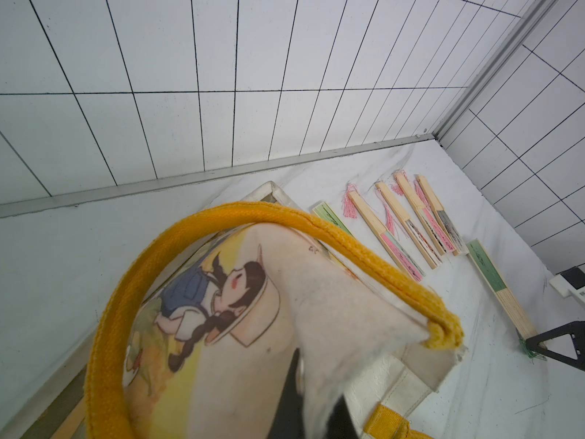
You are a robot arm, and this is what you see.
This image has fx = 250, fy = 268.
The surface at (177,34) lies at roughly 29.4 centimeters from the camera.
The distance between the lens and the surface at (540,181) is 58.9 centimeters.
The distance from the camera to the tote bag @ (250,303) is 12.3 centimeters.
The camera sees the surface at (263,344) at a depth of 11.1 centimeters.
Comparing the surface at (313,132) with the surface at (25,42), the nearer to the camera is the surface at (25,42).
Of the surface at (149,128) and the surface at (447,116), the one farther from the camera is the surface at (447,116).
